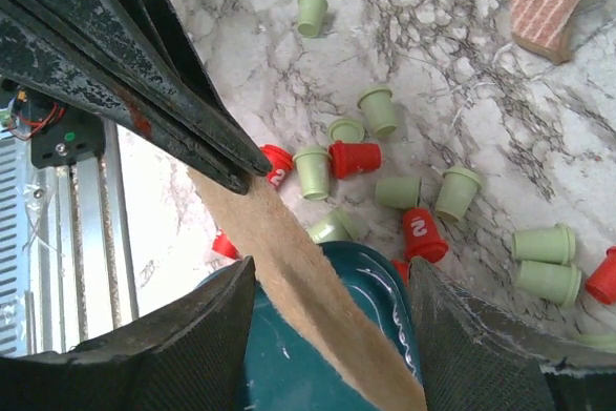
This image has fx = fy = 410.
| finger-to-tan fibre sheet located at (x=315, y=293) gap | 1.0 centimetres |
